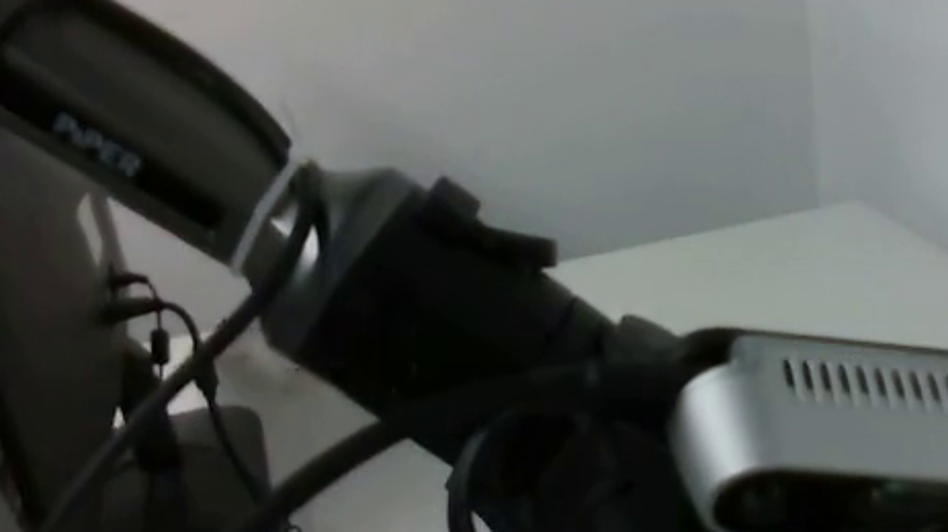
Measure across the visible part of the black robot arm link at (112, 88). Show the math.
Physical size ≈ 4.2 cm
Opposite edges: (66, 163), (152, 24)
Size in pixels = √((152 - 66)² + (163 - 24)²) = 163 px
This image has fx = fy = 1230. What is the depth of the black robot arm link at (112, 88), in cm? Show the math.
Distance = focal length × physical size / size in pixels = 1230 × 4.2 / 163 = 31.7 cm
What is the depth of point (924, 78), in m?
0.98
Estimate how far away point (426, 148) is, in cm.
119.0
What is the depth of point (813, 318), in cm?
96.5
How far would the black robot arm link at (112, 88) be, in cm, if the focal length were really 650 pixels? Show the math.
Distance = focal length × physical size / size in pixels = 650 × 4.2 / 163 = 16.7 cm
